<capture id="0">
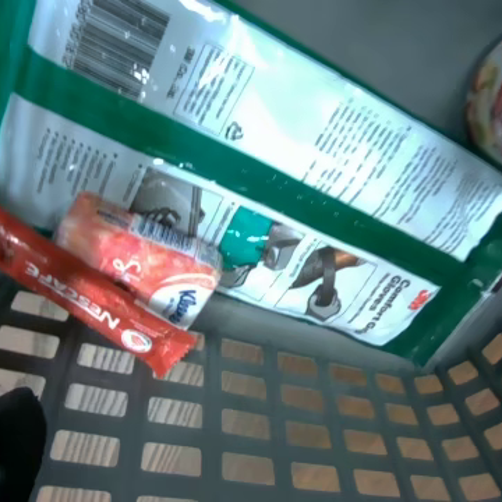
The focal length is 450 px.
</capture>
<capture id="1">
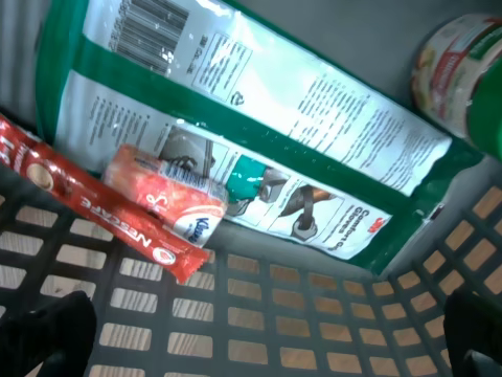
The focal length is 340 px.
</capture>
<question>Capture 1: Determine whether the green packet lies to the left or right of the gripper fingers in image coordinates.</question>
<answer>left</answer>
